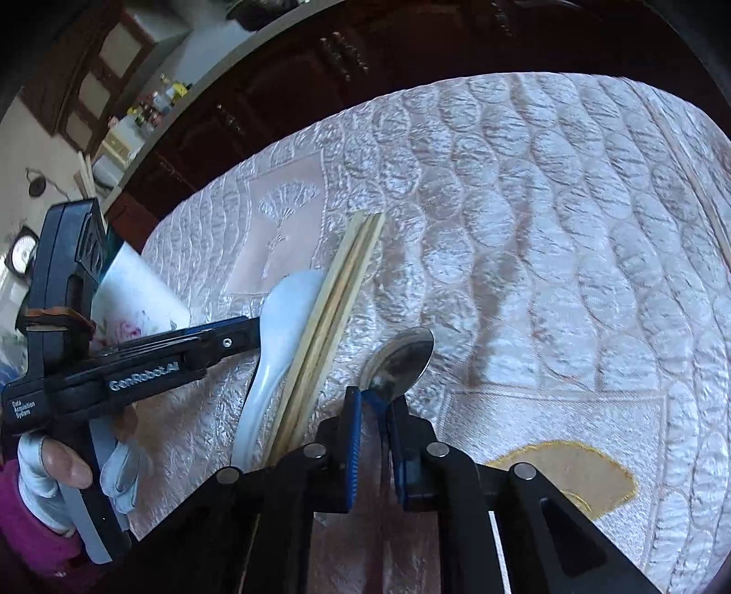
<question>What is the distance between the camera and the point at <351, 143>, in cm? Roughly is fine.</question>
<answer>20 cm</answer>
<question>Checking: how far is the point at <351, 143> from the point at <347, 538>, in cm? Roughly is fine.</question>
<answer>27 cm</answer>
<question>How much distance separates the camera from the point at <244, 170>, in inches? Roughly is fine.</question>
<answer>10 in</answer>
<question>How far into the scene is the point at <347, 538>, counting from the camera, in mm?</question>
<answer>101 mm</answer>
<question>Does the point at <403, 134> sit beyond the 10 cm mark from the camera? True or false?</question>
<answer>True</answer>
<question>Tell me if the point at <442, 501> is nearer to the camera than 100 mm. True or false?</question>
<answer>True</answer>
